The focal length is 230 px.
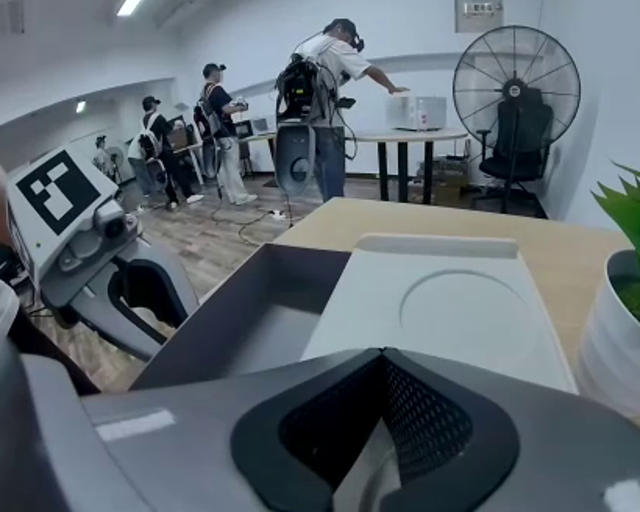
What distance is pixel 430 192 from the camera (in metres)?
1.887

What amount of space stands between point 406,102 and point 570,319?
172.5cm

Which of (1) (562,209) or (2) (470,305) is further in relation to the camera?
(1) (562,209)

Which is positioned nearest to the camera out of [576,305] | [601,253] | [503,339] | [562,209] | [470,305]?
[503,339]

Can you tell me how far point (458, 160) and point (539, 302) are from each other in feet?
7.946

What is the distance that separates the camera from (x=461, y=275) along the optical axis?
14.6 cm

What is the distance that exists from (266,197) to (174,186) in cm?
194.8

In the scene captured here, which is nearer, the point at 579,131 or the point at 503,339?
the point at 503,339

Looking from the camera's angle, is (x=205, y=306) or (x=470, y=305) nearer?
(x=470, y=305)

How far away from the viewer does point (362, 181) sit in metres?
2.762

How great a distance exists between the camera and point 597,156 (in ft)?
1.998

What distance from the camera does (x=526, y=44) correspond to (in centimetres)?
67.6

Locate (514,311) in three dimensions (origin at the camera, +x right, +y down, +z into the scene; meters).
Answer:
(0.113, 0.036, 0.108)

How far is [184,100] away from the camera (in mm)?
4133

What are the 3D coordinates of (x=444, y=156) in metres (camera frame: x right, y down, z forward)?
(1.242, -1.034, 2.064)

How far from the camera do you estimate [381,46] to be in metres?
1.866

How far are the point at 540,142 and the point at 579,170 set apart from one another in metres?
0.312

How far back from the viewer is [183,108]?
4.090 meters

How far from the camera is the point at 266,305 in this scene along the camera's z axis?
0.857 feet

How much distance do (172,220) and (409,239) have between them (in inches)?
140.23

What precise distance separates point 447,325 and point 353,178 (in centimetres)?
301.3

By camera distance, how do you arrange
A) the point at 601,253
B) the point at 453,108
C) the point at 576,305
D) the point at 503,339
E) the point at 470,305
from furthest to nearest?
the point at 453,108
the point at 601,253
the point at 576,305
the point at 470,305
the point at 503,339

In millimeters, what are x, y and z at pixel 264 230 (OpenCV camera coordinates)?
(-516, -233, 2238)
